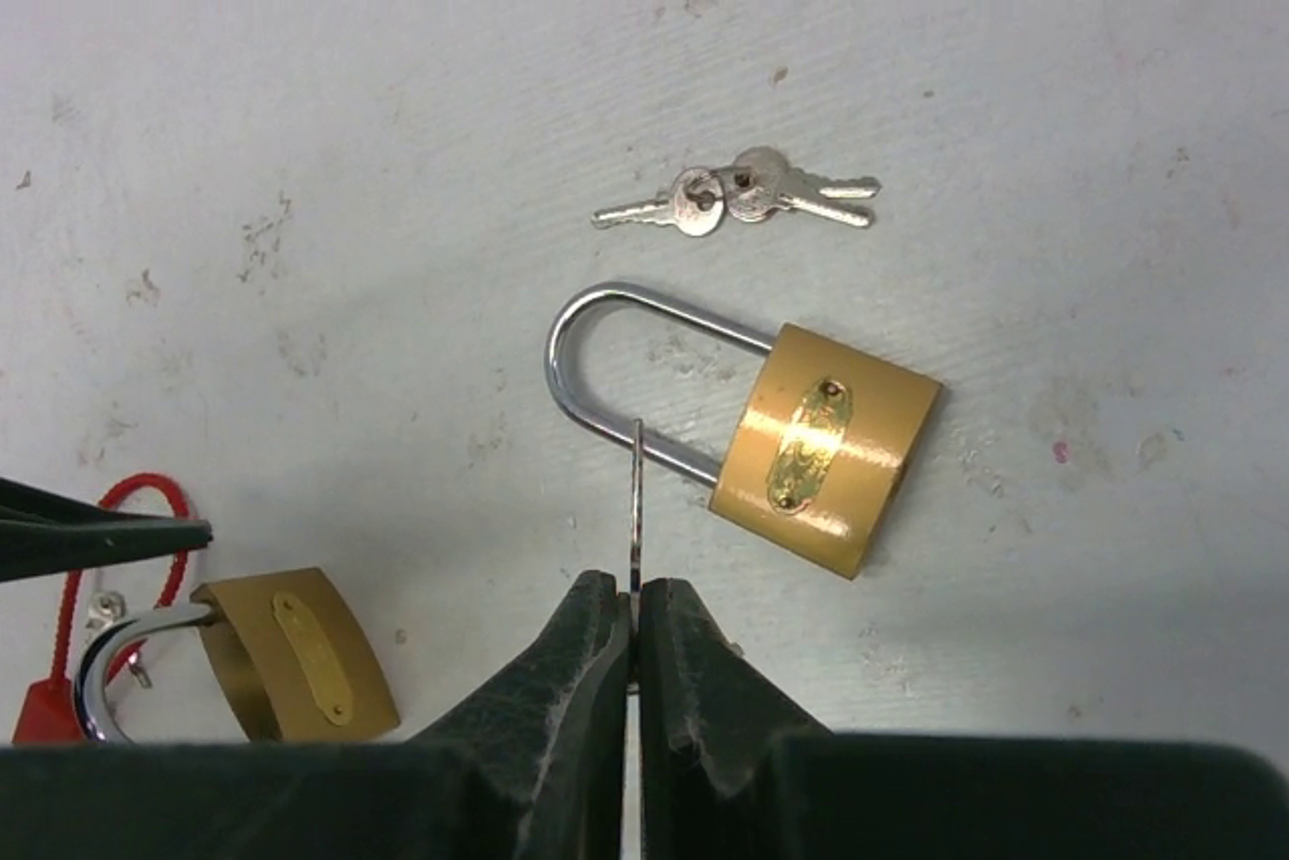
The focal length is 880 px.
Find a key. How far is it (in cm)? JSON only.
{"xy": [689, 206], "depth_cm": 26.0}
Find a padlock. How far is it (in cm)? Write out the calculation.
Position in the image: (291, 655)
Edges: (236, 579), (236, 718)
Size in the image = 718 - 579 = 139 px
Physical size ≈ 4.5 cm
Depth = focal length × physical size / size in the image = 880 × 4.5 / 139 = 28.5 cm
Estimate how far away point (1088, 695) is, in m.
0.22
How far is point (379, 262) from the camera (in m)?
0.31
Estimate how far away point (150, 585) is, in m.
0.36
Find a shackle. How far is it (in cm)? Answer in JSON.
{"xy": [701, 468], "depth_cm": 25.6}
